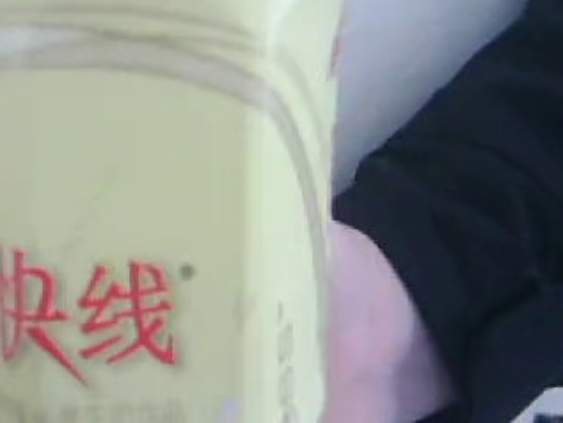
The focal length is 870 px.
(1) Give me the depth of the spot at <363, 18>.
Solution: Approximately 29.8 cm.
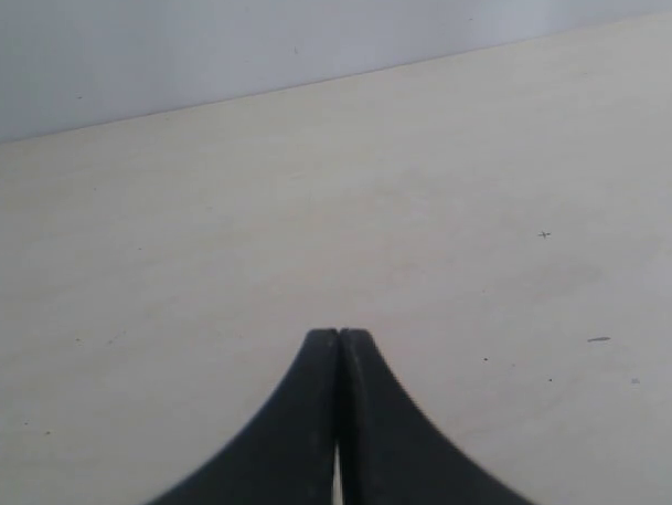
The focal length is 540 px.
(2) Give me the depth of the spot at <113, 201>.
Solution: Approximately 50.1 cm.
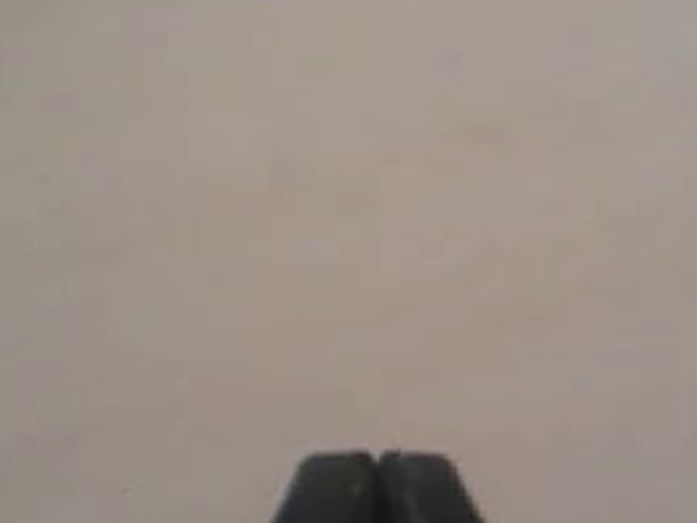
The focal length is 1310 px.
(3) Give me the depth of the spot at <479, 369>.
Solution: Approximately 38.7 cm.
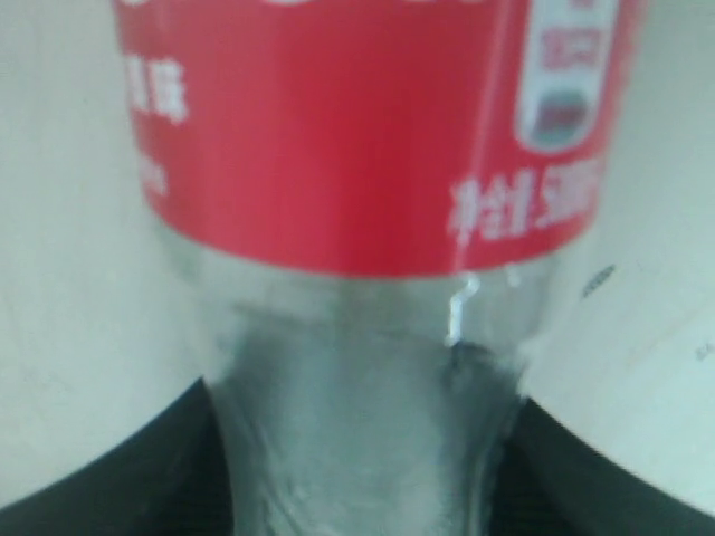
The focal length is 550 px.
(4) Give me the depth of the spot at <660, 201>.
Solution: Approximately 11.2 cm.
